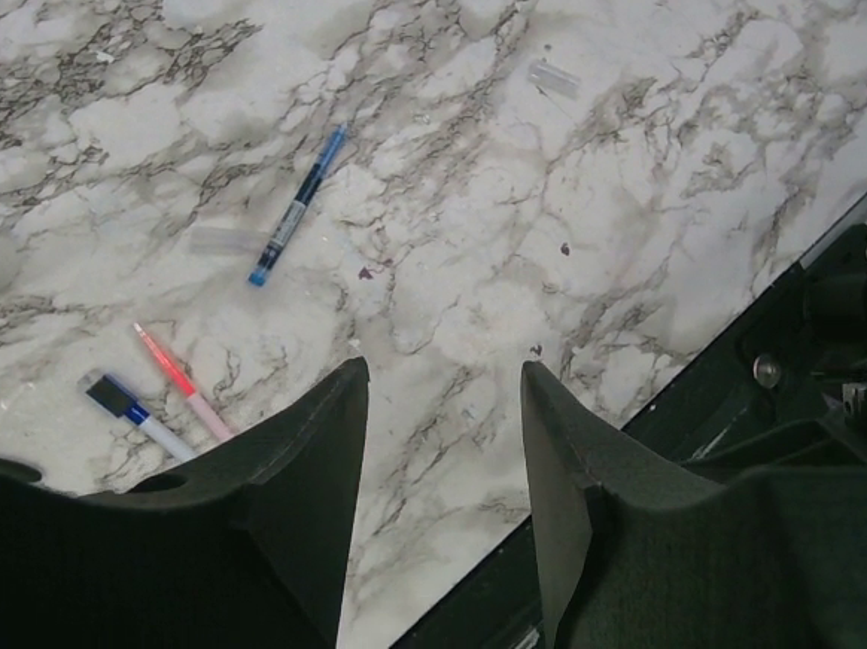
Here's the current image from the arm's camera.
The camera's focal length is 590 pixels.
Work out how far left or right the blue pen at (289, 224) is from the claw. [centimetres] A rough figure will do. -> left: 11
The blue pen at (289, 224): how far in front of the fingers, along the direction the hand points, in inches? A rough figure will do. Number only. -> 7
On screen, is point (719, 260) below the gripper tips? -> no
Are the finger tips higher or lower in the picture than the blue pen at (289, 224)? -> lower
